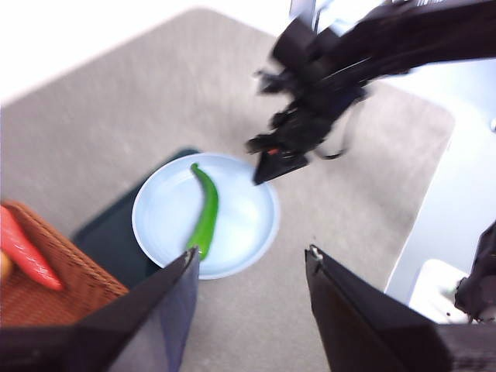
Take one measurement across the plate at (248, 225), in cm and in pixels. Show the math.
Actual span ≈ 22.9 cm
Edges: (139, 194), (274, 236)
Apparent span = √((274 − 139)² + (236 − 194)²) = 141 px
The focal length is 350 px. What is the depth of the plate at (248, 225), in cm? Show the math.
Distance from the camera = focal length × actual span ÷ apparent span = 350 × 22.9 ÷ 141 = 56.8 cm
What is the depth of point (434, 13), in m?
0.33
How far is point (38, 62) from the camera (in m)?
0.71
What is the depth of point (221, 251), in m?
0.53
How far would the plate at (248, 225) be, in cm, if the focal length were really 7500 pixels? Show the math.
Distance from the camera = focal length × actual span ÷ apparent span = 7500 × 22.9 ÷ 141 = 1218.1 cm
